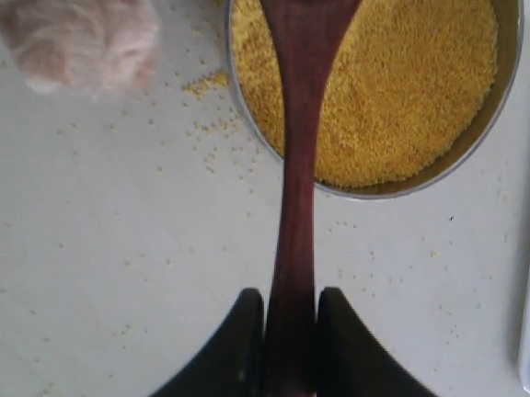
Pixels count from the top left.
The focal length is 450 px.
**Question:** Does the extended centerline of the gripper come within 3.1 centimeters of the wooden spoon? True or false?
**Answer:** false

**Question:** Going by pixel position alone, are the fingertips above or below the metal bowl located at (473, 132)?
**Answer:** below

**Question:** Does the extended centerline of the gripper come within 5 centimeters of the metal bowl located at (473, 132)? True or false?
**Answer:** false

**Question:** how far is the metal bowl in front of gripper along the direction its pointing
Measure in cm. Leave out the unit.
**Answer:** 12.3

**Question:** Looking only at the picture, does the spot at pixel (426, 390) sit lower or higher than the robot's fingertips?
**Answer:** lower

